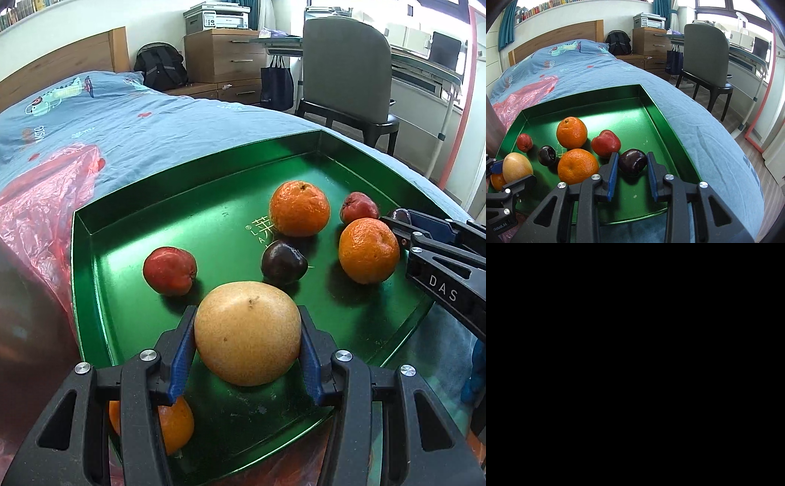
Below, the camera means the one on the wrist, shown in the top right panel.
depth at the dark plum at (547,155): 11.2 cm
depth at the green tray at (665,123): 14.5 cm
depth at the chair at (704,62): 61.2 cm
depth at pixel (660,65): 148.7 cm
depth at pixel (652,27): 115.1 cm
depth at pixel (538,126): 18.3 cm
